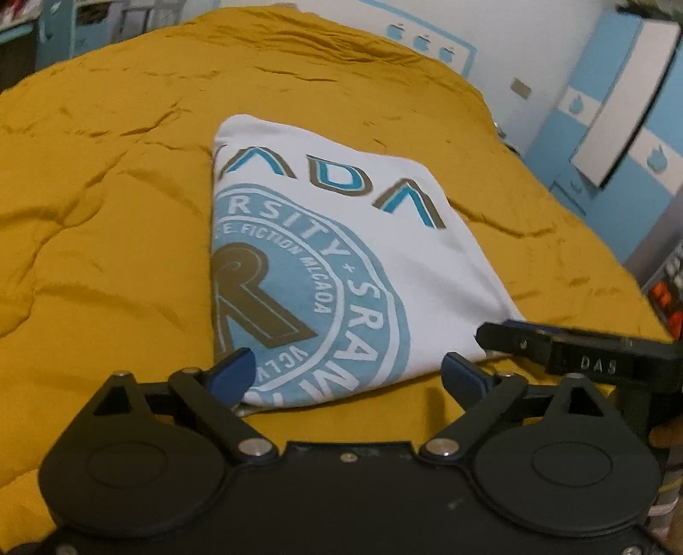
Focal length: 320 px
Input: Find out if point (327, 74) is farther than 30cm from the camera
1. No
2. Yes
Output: 2
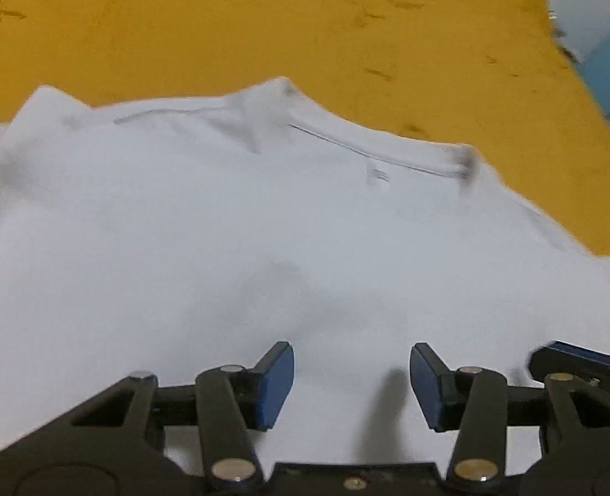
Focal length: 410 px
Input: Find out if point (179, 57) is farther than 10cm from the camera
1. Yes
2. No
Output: 1
